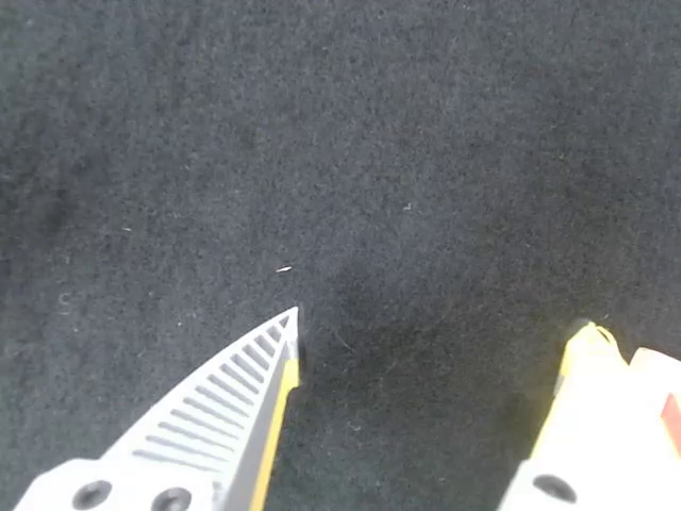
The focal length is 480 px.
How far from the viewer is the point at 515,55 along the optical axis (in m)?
0.16

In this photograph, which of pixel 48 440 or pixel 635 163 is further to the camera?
pixel 635 163

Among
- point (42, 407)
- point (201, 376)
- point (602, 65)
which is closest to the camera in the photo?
point (201, 376)

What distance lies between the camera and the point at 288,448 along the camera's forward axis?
0.486ft

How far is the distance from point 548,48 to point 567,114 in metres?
0.02

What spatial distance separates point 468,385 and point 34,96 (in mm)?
158

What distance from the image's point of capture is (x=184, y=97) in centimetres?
14.7

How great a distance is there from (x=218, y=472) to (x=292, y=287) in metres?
0.07

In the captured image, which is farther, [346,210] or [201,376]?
[346,210]

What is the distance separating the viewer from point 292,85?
15.0 cm

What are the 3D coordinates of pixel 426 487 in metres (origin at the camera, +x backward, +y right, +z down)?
(-0.152, 0.030, 0.074)

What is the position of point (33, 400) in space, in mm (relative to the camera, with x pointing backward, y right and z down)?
(-141, -86, 44)

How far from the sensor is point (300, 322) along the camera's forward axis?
0.488 ft

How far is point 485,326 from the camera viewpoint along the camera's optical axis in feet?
0.51

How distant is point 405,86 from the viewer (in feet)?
0.51

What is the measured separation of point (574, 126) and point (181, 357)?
0.475 ft

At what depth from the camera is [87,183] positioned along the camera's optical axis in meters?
0.14

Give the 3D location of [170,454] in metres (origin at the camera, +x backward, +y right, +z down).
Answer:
(-0.082, -0.027, 0.035)

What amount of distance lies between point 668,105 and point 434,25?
0.09 metres

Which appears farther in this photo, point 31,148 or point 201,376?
point 31,148

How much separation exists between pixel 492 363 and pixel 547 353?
0.02 metres

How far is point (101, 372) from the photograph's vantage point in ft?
0.47

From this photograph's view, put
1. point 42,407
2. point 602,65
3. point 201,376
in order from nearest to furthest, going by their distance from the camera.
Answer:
point 201,376
point 42,407
point 602,65
